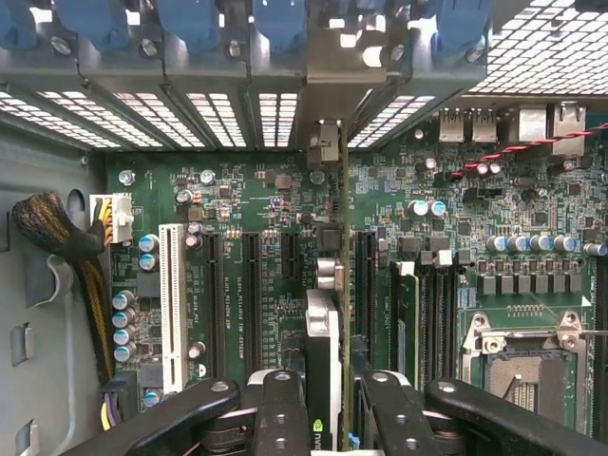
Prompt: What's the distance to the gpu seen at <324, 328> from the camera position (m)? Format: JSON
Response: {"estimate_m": 0.153}

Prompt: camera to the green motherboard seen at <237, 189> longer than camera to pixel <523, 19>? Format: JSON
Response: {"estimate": true}

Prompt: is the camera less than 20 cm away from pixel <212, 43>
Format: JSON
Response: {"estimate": true}

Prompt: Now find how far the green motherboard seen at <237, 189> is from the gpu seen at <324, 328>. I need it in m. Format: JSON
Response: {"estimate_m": 0.090}

